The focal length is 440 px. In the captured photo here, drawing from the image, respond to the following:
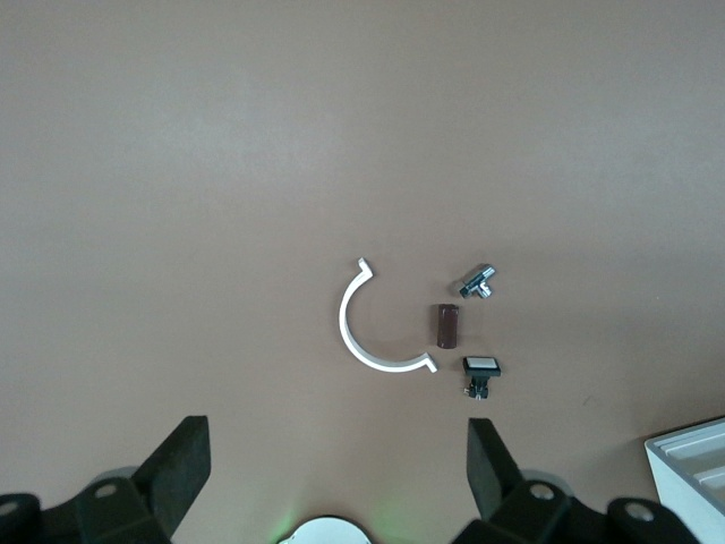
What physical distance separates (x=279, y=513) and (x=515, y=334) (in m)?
0.494

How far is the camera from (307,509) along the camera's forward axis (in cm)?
73.5

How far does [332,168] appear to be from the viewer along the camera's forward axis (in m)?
0.622

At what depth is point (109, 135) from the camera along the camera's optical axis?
0.625 metres

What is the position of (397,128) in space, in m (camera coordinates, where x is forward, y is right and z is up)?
(0.608, 0.043, 0.205)

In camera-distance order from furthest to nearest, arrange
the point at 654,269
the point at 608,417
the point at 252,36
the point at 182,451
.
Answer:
the point at 608,417 > the point at 654,269 > the point at 252,36 > the point at 182,451

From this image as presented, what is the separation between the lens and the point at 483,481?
0.428ft

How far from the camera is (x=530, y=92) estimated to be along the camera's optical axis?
1.939 feet

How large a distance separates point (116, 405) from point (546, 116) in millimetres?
791

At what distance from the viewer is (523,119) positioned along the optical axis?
59.8cm

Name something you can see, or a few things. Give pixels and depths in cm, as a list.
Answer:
- table (341, 453): 71.2 cm

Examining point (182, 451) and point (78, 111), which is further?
point (78, 111)

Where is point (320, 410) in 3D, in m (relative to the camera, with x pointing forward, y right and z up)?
(0.698, -0.073, -0.213)

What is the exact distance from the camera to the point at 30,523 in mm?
96

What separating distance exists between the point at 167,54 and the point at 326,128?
241 mm

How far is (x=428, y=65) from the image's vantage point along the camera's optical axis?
59.0 cm

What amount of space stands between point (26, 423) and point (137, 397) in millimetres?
201

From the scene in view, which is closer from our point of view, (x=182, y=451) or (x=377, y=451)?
(x=182, y=451)
